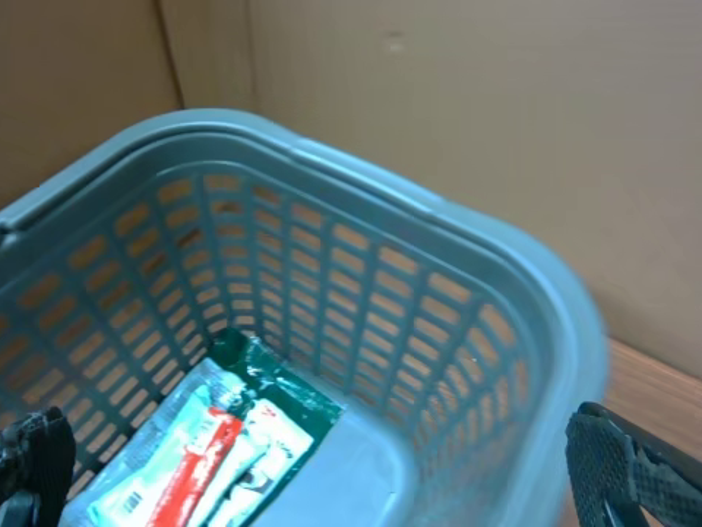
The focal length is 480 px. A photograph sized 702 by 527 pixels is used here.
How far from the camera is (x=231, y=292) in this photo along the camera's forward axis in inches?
16.42

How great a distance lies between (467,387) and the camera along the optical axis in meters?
0.31

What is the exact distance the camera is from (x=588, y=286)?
521 millimetres

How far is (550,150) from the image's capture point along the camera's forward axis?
441 mm

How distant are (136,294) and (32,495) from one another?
287 mm

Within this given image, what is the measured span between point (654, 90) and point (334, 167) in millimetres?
260

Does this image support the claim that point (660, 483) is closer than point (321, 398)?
Yes

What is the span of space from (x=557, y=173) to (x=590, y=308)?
0.867 feet

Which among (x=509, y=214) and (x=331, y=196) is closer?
(x=331, y=196)

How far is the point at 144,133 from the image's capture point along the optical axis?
29.6cm

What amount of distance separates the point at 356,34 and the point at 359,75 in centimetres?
4.2

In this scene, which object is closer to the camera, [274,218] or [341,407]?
[274,218]

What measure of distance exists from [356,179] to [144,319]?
0.671 ft

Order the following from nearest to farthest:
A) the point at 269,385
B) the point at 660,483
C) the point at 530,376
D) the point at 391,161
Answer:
1. the point at 660,483
2. the point at 530,376
3. the point at 269,385
4. the point at 391,161

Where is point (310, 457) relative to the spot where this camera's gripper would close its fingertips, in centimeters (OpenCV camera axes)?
(-2.9, 13.6, 31.9)

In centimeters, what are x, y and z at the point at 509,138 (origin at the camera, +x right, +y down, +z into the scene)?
(14.8, -11.8, 45.5)

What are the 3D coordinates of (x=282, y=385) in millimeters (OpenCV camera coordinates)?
(-64, 115, 443)

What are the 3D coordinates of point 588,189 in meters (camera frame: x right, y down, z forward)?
(0.217, -0.068, 0.448)

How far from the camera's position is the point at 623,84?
0.37 meters

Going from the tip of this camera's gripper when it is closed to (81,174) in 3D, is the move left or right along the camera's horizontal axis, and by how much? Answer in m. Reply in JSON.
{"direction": "left", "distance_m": 0.152}

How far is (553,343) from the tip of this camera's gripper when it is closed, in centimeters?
15.9

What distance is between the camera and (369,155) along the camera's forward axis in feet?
1.86

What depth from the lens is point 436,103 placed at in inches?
18.51

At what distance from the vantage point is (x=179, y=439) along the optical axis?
0.38 m

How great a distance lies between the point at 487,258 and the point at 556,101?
22.8 centimetres

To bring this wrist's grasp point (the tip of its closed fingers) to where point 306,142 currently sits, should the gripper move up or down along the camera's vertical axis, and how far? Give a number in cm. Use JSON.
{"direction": "up", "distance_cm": 11.0}

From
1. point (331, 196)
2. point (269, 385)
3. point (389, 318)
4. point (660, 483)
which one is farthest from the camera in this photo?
point (269, 385)
